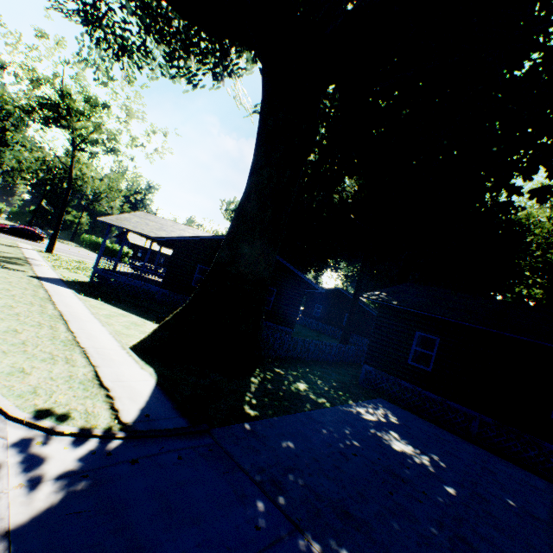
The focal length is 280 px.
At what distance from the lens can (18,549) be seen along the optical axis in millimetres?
2756

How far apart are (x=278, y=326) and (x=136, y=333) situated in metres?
10.9

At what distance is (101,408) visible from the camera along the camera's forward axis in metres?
5.34

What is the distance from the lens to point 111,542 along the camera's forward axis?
3.07 meters

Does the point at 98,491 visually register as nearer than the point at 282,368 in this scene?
Yes

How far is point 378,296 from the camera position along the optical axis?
46.9 ft

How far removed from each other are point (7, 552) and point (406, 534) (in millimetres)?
5492

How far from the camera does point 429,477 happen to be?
22.7 ft

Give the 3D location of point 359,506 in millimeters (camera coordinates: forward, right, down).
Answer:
(5012, 1496, 4174)

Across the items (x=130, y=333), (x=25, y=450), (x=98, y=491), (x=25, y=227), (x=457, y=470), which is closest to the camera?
(x=98, y=491)

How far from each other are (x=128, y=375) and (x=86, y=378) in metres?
0.96

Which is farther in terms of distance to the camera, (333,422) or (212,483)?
(333,422)

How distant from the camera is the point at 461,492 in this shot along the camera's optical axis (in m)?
6.66

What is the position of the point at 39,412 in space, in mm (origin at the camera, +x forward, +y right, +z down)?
(4680, -4014, 2303)

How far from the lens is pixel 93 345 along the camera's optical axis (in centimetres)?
833

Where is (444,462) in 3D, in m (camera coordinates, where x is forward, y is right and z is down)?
(8.09, 4.92, 5.45)

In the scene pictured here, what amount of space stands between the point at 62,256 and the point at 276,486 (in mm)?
36504

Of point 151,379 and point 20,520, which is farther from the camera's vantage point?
point 151,379

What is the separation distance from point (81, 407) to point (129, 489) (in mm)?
2185

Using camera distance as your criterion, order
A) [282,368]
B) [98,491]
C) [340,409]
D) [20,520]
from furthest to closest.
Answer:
[282,368], [340,409], [98,491], [20,520]

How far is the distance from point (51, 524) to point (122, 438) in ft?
5.50

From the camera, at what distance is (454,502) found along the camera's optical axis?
6152 millimetres

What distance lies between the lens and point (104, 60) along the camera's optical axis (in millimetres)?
23125
